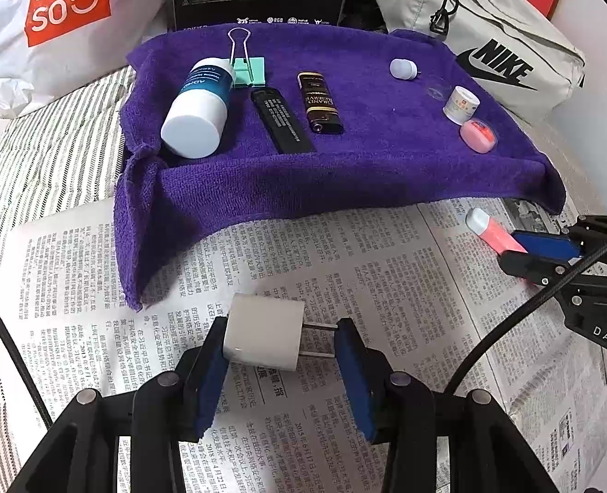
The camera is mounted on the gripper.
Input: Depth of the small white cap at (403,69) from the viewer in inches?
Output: 9.4
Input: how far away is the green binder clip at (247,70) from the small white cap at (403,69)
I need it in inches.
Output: 6.4
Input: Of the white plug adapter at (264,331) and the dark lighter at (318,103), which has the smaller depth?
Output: white plug adapter
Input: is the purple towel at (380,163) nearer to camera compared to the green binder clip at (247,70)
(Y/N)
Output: Y.
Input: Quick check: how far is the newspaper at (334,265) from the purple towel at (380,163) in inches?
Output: 2.3
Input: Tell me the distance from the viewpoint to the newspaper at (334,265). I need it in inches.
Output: 5.7
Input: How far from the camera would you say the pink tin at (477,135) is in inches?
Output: 7.9
